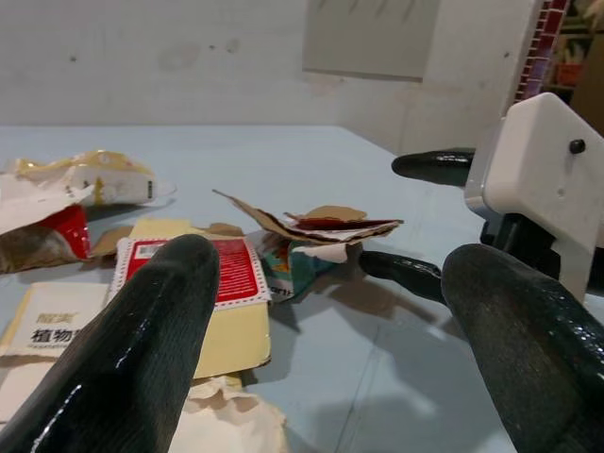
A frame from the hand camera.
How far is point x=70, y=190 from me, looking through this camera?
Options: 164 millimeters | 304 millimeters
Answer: 304 millimeters
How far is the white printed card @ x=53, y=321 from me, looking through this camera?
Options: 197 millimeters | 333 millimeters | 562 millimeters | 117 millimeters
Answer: 197 millimeters
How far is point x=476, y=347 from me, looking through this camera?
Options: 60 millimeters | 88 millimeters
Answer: 88 millimeters
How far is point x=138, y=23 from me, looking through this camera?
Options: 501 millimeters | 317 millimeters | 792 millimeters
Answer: 792 millimeters
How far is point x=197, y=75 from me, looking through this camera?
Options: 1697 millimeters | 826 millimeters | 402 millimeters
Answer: 826 millimeters
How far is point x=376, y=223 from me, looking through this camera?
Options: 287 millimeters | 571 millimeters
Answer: 287 millimeters
